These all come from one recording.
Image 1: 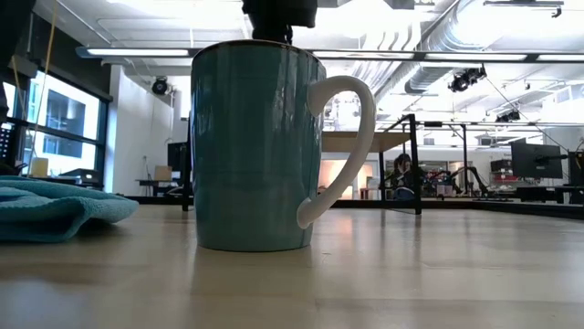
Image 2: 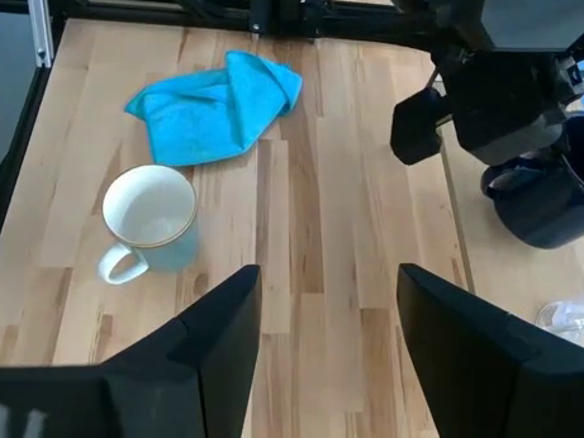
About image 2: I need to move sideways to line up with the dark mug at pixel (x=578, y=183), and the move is 21.8 cm right.
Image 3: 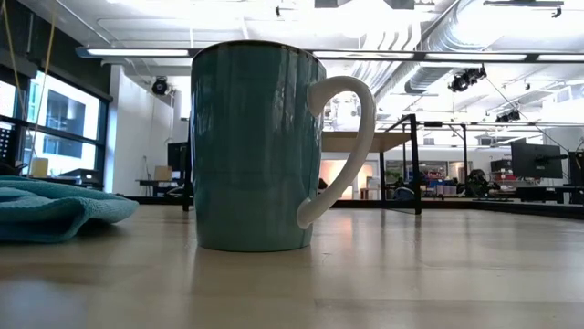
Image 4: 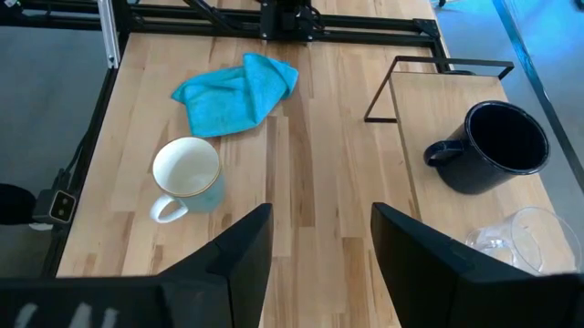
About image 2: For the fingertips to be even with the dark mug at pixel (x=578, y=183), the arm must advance 22.1 cm.
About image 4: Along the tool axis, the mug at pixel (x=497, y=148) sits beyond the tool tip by 28.4 cm.
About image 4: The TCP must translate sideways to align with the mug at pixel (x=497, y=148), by 26.0 cm right.
